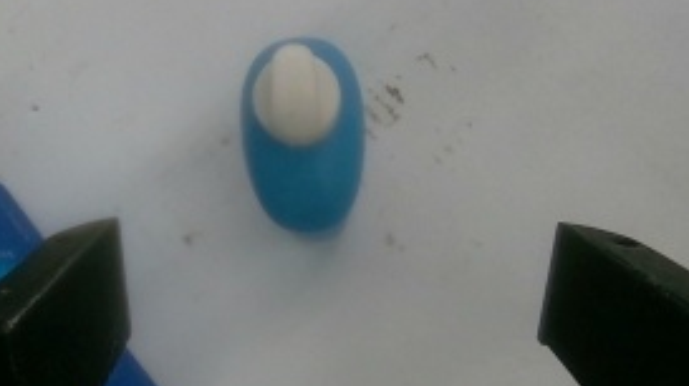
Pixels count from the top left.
the white cap width, estimated (inches): 1.3
measured depth of the white cap (inches): 7.8
spatial distance the white cap at (296,87) to the blue bottle at (304,124) (inches): 0.5
